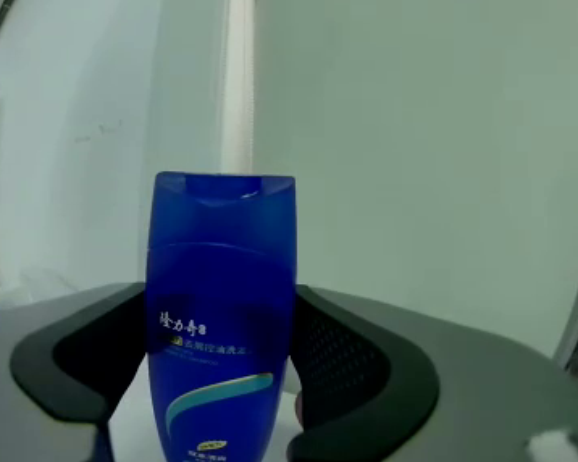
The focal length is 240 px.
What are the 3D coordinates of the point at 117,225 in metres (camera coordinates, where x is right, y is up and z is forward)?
(-0.158, -0.002, 0.193)

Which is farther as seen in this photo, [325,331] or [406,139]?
[406,139]

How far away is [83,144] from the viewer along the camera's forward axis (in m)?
0.204

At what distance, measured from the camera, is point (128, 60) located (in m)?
0.169

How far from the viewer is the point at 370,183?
27.2 centimetres

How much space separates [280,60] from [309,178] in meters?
0.163

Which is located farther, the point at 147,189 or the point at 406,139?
the point at 406,139

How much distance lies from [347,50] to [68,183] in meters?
0.393

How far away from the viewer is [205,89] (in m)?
0.227

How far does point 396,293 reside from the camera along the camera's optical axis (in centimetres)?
27.9

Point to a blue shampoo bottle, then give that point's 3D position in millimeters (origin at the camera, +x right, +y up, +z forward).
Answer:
(221,331), at (-20, -32, 75)

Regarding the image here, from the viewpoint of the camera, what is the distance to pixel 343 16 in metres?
0.243

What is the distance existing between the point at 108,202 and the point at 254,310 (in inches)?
8.06

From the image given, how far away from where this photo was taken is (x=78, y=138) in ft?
0.683

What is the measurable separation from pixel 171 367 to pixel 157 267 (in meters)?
0.037

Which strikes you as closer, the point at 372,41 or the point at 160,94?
the point at 160,94

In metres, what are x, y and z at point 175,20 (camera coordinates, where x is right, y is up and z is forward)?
(-0.106, 0.213, 0.169)

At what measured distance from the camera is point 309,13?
0.827ft
